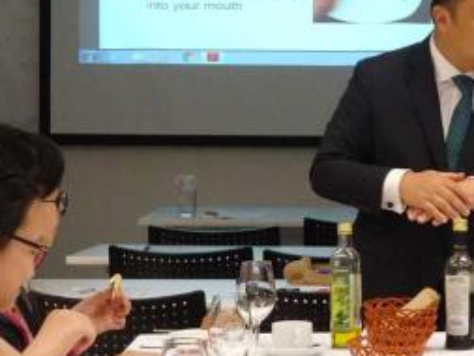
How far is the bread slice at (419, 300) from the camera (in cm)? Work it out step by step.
Edges: (406, 310), (432, 288)
True size ~ 7.8 cm
Apparent size = sqrt((432 - 406)**2 + (310 - 288)**2) = 34 px
Focal length ~ 1640 px
Distance = focal length * true size / apparent size = 1640 * 7.8 / 34 = 376.2 cm
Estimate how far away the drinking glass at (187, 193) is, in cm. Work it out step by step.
Edges: (186, 173), (186, 217)
True size ~ 21.8 cm
Apparent size = 217 - 173 = 44 px
Distance = focal length * true size / apparent size = 1640 * 21.8 / 44 = 812.5 cm
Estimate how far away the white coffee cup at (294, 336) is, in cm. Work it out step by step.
Edges: (271, 334), (313, 334)
True size ~ 9.9 cm
Apparent size = 313 - 271 = 42 px
Distance = focal length * true size / apparent size = 1640 * 9.9 / 42 = 386.6 cm
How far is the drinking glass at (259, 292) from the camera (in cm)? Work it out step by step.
Edges: (255, 259), (255, 334)
True size ~ 16.5 cm
Apparent size = 334 - 259 = 75 px
Distance = focal length * true size / apparent size = 1640 * 16.5 / 75 = 360.8 cm
